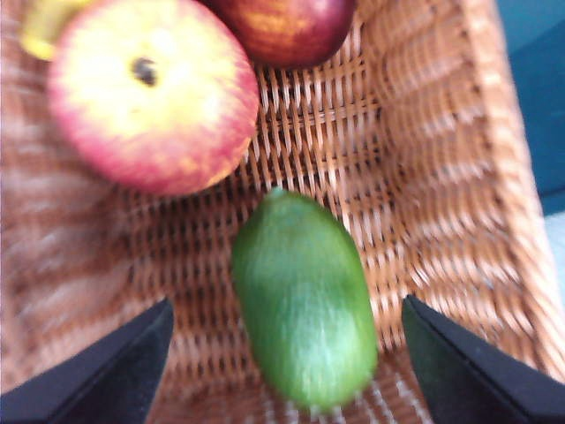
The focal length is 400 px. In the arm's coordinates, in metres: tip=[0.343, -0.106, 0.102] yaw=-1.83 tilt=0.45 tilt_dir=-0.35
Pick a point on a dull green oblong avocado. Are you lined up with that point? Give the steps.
Dull green oblong avocado: pixel (305, 301)
Going straight down, the gripper lands at: (290, 302)
Offset right in the picture ~ 0.005 m
Offset up in the picture ~ 0.000 m
Picture right, in the arm's axes = (cos(yaw), sin(yaw)) = (cos(-1.83), sin(-1.83)) = (-0.256, -0.967)
Picture up, in the arm's axes = (-sin(yaw), cos(yaw)) = (0.967, -0.256)
Move = offset right * picture right + offset up * picture up = 0.005 * (-0.256, -0.967) + 0.000 * (0.967, -0.256) = (-0.001, -0.005) m
Target = tip + move = (0.343, -0.106) + (-0.001, -0.005) = (0.342, -0.111) m
Distance to move = sqrt((-0.001)**2 + (-0.005)**2) = 0.005 m
Lined up (within 0.02 m)? 0.005 < 0.02, so yes
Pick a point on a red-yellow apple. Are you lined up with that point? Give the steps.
Red-yellow apple: pixel (151, 92)
Going straight down, the gripper lands at: (290, 302)
Offset right in the picture ~ -0.044 m
Offset up in the picture ~ 0.067 m
Picture right, in the arm's axes = (cos(yaw), sin(yaw)) = (cos(-1.83), sin(-1.83)) = (-0.256, -0.967)
Picture up, in the arm's axes = (-sin(yaw), cos(yaw)) = (0.967, -0.256)
Move = offset right * picture right + offset up * picture up = -0.044 * (-0.256, -0.967) + 0.067 * (0.967, -0.256) = (0.076, 0.025) m
Target = tip + move = (0.343, -0.106) + (0.076, 0.025) = (0.419, -0.081) m
Distance to move = sqrt(0.076**2 + 0.025**2) = 0.080 m
Lined up (within 0.02 m)? 0.080 >= 0.02, so no
